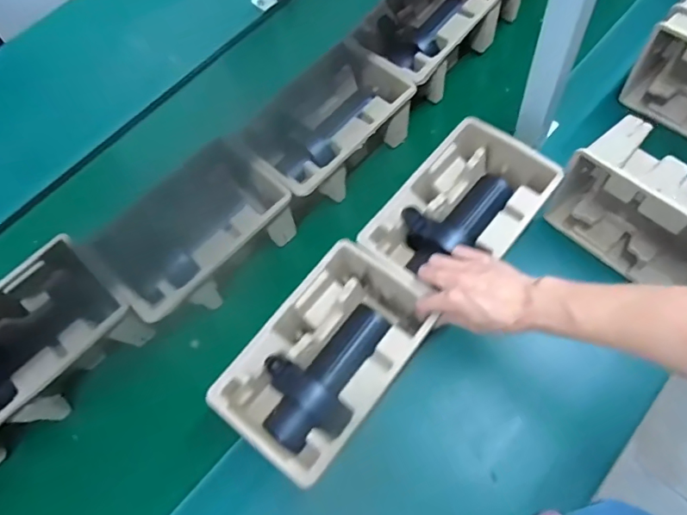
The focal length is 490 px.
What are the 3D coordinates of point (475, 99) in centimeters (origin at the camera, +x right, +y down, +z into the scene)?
(22.5, -26.9, 82.3)

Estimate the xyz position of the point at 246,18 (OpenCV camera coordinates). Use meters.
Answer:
(-0.176, -0.438, 0.922)

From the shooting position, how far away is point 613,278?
0.623 m

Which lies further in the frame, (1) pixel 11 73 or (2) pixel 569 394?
(1) pixel 11 73

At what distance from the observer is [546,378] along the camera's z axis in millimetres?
597

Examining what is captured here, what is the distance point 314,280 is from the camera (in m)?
0.563

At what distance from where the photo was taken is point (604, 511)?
47.7 cm

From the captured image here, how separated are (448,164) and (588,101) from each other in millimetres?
296

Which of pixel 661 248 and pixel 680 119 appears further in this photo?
pixel 680 119

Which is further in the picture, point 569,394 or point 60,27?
point 60,27

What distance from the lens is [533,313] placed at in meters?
0.445

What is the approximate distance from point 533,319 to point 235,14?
778 mm

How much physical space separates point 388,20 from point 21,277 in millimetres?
598

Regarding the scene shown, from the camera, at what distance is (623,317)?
367 millimetres

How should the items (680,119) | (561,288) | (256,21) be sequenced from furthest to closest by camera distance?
1. (256,21)
2. (680,119)
3. (561,288)

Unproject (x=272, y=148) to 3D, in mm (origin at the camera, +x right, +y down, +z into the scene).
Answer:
(-97, -153, 703)

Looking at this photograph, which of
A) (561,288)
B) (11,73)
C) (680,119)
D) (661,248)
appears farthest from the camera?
(11,73)

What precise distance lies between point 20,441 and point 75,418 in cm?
6.4

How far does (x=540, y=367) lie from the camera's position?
1.966ft

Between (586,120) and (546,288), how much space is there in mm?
424

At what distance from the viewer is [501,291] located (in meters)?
0.465

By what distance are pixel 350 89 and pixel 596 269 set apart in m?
0.422

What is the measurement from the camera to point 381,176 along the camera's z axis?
0.760 metres
